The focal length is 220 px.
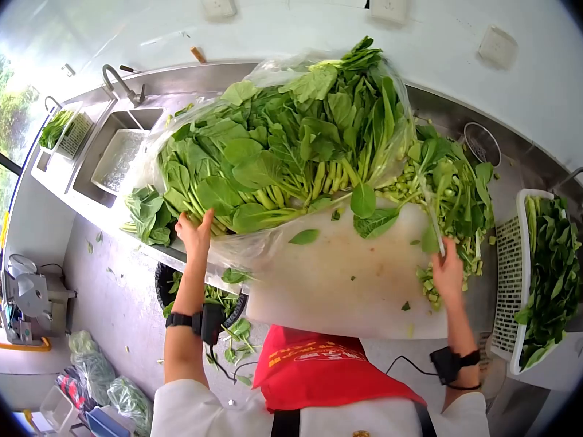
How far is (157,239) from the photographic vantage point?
1.973ft

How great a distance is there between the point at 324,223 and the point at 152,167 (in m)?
0.469

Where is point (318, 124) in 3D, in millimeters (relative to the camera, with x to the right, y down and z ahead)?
(52, -180, 400)

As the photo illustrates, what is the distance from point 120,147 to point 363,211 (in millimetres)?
1306

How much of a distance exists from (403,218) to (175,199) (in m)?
0.578

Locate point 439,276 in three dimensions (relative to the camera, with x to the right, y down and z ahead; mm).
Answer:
(294, 119, 363)

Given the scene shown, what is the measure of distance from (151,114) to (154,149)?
769mm

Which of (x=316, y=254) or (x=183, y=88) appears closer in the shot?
(x=316, y=254)

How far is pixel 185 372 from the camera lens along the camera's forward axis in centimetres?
25.5

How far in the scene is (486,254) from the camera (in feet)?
1.622

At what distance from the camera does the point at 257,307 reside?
1.733 ft

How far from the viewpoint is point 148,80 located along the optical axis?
79.0 centimetres

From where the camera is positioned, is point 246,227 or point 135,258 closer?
point 246,227

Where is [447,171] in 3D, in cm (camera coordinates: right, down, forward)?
(42.3, -12.0, 48.9)

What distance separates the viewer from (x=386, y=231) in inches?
21.05

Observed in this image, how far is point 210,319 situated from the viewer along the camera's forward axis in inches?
13.17

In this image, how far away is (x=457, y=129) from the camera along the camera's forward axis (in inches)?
25.51

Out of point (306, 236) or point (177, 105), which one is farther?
point (177, 105)

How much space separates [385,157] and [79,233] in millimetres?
3013

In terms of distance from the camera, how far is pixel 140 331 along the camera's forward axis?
1.322m

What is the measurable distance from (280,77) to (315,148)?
21.6 cm

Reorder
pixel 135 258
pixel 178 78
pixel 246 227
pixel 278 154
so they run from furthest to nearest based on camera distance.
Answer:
pixel 135 258 → pixel 178 78 → pixel 246 227 → pixel 278 154

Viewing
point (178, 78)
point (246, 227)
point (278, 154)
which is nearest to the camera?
point (278, 154)
